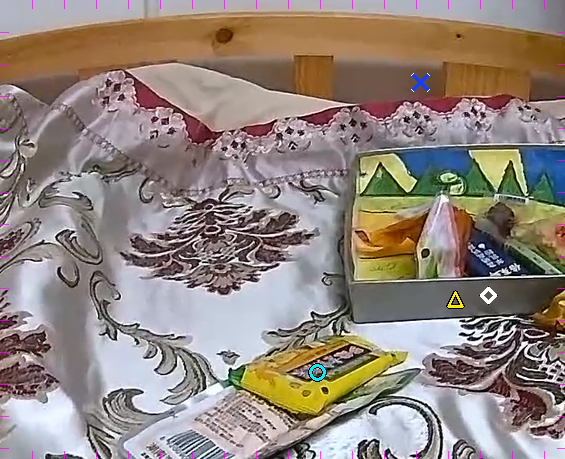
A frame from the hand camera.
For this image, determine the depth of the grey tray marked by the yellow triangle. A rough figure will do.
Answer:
40 centimeters
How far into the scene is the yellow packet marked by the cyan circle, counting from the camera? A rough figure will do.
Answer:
33 centimeters
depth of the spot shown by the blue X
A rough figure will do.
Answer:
73 centimeters
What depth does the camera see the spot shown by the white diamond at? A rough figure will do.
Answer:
40 centimeters
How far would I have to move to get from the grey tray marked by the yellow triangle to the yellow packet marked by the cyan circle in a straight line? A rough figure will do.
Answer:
13 centimeters
